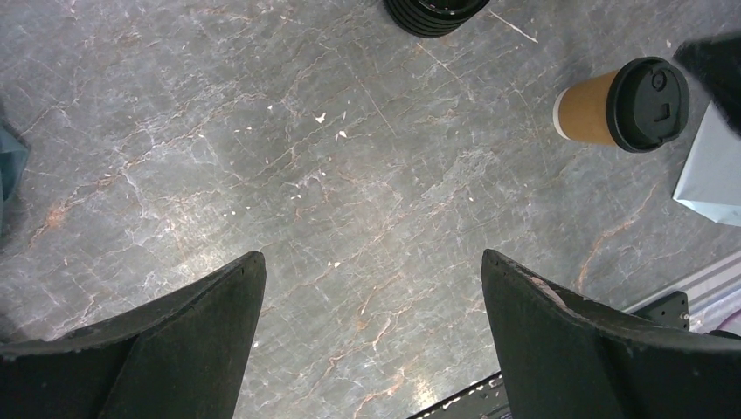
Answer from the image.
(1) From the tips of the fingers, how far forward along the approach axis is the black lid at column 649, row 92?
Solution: 21.6 cm.
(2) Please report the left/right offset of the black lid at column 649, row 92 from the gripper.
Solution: Right by 25.1 cm.
